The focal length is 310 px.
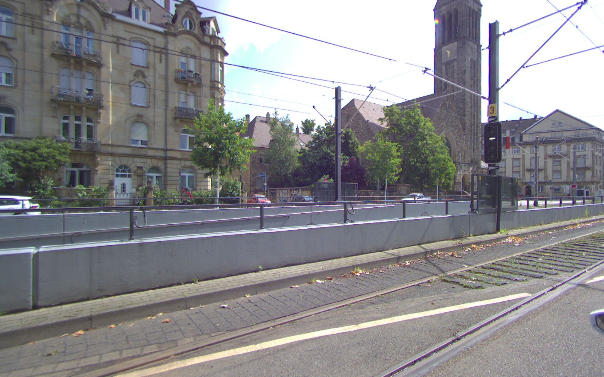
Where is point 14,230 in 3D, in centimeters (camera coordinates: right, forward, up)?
(-867, 925, -114)

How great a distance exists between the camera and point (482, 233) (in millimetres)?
9584

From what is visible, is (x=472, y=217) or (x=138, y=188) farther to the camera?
(x=138, y=188)

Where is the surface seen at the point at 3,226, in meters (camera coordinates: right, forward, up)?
(-8.85, 9.11, -1.02)

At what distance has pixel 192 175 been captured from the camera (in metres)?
31.1

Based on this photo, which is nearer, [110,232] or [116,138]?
[110,232]

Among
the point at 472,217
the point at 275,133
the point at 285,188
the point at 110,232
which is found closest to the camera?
the point at 472,217

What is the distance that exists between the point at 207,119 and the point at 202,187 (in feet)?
36.4

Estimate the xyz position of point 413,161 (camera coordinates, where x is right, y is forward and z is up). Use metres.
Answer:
(15.12, 43.06, 3.95)

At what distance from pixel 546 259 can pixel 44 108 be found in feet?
104

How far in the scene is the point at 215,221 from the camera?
42.4 feet

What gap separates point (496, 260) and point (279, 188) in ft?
136

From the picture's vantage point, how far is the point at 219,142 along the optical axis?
20874 millimetres

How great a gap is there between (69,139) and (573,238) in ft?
104

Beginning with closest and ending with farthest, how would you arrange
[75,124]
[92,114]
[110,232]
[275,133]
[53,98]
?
[110,232], [53,98], [92,114], [75,124], [275,133]

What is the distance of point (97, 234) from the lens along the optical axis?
34.3 ft

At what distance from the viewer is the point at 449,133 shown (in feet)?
201

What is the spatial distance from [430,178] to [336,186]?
32.1 meters

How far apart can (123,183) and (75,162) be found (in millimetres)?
6665

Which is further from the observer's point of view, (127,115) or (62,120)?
(127,115)

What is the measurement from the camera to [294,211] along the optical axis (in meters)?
15.2

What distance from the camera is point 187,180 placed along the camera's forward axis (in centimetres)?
3115

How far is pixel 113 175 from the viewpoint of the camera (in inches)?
1068
